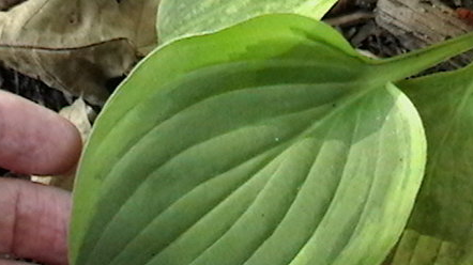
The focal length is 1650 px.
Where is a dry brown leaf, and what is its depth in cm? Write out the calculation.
Pixel: (84, 127)
Opposite edges: (56, 186), (85, 103)
Span in pixels = √((85 - 56)² + (186 - 103)²) = 88 px
Physical span ≈ 2.2 cm
Distance = focal length × physical span / span in pixels = 1650 × 2.2 / 88 = 41.3 cm
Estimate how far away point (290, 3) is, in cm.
36.3
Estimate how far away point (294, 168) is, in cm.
34.5
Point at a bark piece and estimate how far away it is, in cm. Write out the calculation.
Pixel: (417, 18)
Opposite edges: (376, 8), (471, 30)
Span in pixels = √((471 - 376)² + (30 - 8)²) = 98 px
Physical span ≈ 2.5 cm
Distance = focal length × physical span / span in pixels = 1650 × 2.5 / 98 = 42.1 cm
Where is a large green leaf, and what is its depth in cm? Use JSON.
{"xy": [447, 203], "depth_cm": 36.0}
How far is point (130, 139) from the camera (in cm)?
34.1
